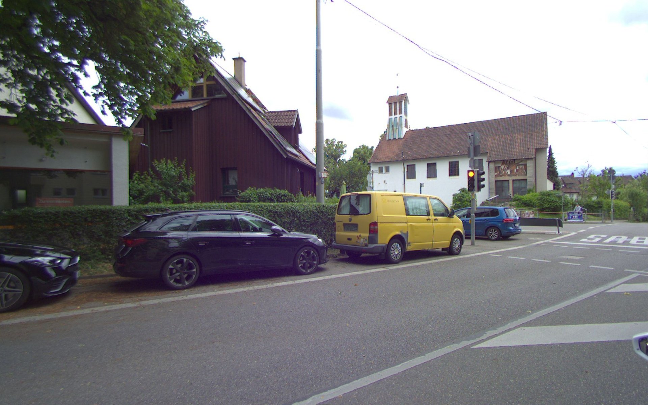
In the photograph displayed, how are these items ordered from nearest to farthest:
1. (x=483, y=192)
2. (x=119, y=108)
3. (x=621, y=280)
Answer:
(x=621, y=280) → (x=119, y=108) → (x=483, y=192)

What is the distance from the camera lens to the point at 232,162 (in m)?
16.4

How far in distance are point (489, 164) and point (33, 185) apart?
46395 millimetres

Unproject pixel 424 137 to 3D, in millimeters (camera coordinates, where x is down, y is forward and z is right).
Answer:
(-10724, 54724, 16139)

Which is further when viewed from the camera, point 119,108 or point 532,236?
point 532,236

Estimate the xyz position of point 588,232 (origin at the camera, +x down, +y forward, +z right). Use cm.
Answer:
(139, 1751, 1379)

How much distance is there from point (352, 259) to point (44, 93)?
8.40 meters

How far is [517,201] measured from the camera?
37476 mm

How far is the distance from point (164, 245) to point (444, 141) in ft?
168

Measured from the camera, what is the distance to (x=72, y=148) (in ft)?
38.6

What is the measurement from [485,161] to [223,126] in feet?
136

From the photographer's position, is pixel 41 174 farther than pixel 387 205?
Yes

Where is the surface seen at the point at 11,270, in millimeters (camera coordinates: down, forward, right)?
(891, 4702, -4450)

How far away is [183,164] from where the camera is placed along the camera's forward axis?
1539 centimetres

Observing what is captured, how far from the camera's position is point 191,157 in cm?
1533

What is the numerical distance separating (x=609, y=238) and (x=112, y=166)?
812 inches

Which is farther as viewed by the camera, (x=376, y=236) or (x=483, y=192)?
(x=483, y=192)

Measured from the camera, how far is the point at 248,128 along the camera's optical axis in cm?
1630

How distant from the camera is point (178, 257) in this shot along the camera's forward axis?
620cm

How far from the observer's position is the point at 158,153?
1565 cm

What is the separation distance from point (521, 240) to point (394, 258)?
876cm

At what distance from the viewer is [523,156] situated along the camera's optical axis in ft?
142

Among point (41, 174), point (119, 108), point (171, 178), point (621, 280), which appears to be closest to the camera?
point (621, 280)
